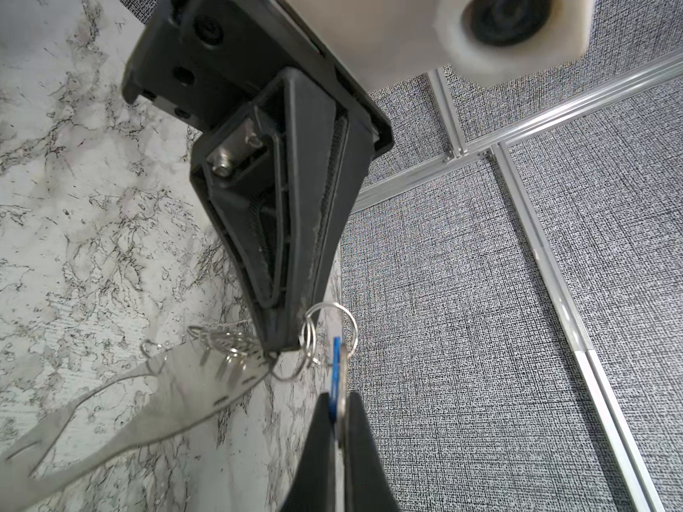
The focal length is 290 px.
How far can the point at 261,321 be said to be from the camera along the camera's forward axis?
0.323 ft

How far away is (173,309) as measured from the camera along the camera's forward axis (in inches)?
15.05

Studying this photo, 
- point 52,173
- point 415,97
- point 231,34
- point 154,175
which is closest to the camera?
point 231,34

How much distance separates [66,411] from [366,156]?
35.6 centimetres

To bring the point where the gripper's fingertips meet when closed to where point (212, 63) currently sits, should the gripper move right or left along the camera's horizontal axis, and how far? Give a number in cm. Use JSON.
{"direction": "left", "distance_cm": 3.8}

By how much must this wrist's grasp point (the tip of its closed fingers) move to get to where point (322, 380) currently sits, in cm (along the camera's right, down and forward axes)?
(-4.0, 19.9, 51.8)

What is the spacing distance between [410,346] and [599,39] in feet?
2.325

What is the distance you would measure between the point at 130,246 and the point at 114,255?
21 millimetres

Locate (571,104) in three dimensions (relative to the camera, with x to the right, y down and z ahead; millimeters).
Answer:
(534, -331, 650)

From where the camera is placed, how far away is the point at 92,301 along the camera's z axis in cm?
31.1

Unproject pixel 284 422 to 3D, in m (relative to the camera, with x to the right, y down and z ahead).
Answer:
(-0.097, 0.265, 0.497)

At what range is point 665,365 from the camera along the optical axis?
445 millimetres

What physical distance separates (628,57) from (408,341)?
735 millimetres

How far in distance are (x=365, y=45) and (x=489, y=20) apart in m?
0.045

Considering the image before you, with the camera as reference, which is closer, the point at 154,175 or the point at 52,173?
the point at 52,173

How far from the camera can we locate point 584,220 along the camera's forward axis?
57.2cm

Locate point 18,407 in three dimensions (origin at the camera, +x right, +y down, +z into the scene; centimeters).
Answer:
(-27.5, 12.1, 24.9)

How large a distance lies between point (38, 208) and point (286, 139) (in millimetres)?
352

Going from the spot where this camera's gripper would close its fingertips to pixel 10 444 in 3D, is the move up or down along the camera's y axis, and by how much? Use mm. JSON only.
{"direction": "down", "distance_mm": 98}

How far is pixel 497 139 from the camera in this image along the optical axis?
0.725m

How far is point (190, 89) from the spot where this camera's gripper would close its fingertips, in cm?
11.6

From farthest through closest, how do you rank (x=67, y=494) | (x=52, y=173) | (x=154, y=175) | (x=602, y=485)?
(x=602, y=485), (x=154, y=175), (x=52, y=173), (x=67, y=494)

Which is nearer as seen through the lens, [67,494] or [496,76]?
[496,76]

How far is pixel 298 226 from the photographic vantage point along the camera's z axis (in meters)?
0.089

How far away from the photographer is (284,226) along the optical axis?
0.303 feet

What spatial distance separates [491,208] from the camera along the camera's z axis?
68.8 centimetres
